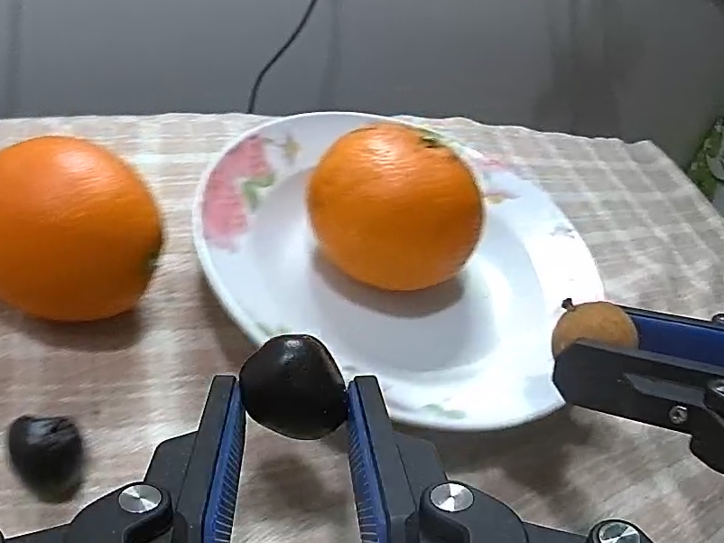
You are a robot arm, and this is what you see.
The width across the dark fruit works out to 0.9 in.
As for the flowered plate and the dark fruit, the farther away is the flowered plate.
